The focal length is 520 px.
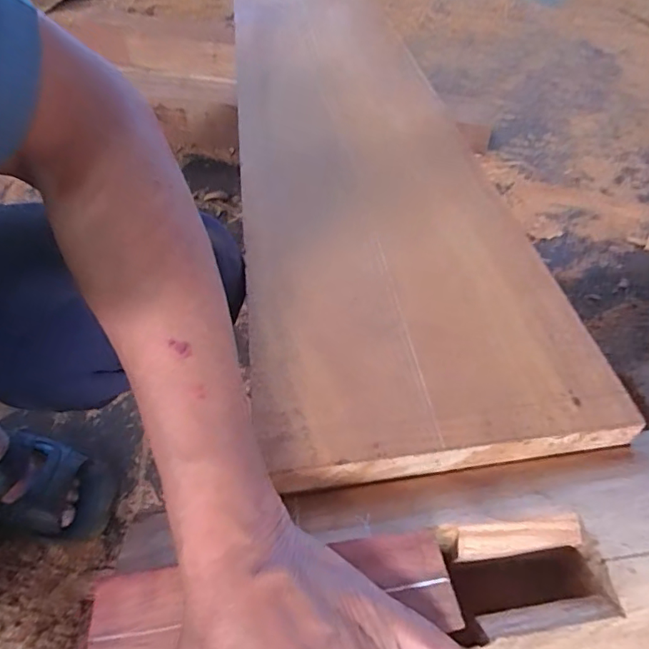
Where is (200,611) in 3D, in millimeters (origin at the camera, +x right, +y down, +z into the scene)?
(-56, 128, 238)

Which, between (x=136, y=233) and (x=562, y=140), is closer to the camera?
(x=136, y=233)

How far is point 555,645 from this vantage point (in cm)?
26.6

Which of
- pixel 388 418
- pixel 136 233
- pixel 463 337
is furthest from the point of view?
pixel 463 337

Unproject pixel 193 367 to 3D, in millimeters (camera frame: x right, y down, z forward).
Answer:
(-64, 21, 254)

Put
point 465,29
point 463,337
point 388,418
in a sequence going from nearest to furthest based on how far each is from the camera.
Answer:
1. point 388,418
2. point 463,337
3. point 465,29

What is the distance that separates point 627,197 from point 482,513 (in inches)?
40.66

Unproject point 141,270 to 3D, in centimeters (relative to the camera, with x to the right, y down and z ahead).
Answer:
(-8.8, -2.6, 24.6)

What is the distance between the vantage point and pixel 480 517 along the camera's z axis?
1.011 feet

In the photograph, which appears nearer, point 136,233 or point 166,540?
point 136,233

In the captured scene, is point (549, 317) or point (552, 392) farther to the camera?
point (549, 317)

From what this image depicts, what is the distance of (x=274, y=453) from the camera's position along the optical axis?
0.33 m

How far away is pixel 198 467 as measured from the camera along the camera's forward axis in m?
0.25

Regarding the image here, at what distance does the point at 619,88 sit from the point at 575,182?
0.55m

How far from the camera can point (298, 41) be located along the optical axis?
29.98 inches

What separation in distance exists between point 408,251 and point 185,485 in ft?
0.95

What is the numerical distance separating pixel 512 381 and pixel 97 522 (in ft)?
1.67

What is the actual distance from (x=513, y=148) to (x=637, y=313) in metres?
0.53

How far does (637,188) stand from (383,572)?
1141 millimetres

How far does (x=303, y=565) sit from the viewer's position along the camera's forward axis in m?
0.26

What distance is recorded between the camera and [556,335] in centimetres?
39.2

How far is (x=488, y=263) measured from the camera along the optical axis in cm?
44.3

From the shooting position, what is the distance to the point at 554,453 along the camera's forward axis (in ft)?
1.15
